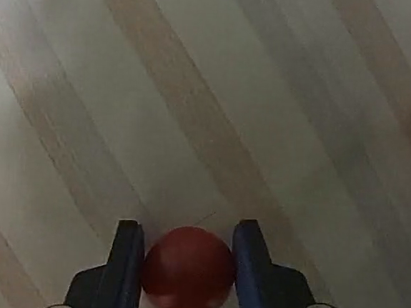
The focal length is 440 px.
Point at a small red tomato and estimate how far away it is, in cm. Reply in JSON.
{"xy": [185, 270], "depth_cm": 10.9}
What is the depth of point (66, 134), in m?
0.129
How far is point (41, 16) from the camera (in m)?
0.130
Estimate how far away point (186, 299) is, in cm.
10.9
